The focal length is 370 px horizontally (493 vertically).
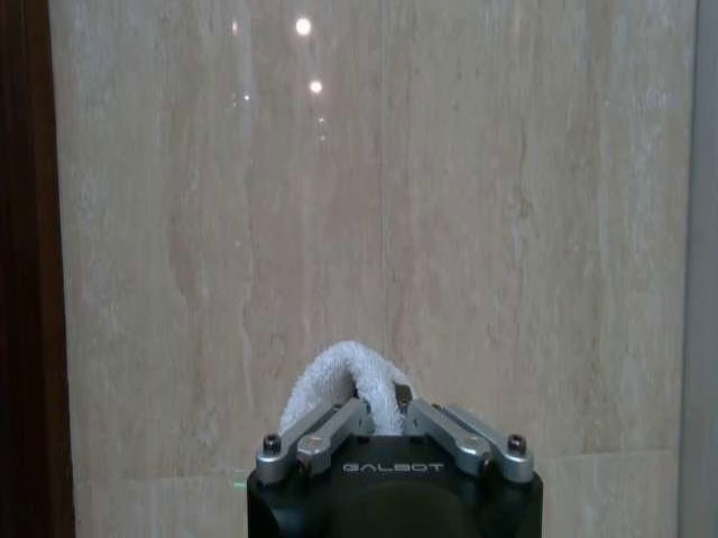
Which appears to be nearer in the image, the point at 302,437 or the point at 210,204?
the point at 302,437

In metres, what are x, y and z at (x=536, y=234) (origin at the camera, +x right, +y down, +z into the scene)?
(0.138, -0.025, 0.291)

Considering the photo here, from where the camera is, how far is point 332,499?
11.2 centimetres

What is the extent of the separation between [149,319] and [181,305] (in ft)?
0.081

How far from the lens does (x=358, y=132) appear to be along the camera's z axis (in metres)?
0.279

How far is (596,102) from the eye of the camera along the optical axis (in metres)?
0.292

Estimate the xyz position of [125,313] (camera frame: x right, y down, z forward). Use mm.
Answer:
(-180, 21, 271)

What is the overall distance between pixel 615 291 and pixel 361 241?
21.0 centimetres

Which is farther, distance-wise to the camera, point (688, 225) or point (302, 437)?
point (688, 225)

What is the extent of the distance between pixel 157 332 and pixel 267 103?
154mm

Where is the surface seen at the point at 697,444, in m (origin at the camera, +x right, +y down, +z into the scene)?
(0.266, 0.101, 0.292)

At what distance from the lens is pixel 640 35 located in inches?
11.53

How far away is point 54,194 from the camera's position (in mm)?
262

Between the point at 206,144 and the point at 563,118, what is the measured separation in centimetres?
27.9

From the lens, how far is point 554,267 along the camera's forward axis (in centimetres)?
29.3

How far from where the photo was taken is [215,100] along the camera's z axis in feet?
0.891

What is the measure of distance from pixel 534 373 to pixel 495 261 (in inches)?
2.98

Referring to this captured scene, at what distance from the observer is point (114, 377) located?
0.272 m

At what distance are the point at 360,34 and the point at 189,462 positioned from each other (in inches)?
10.98

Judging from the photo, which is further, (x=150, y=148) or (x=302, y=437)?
(x=150, y=148)

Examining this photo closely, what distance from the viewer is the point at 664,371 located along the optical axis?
0.301 meters
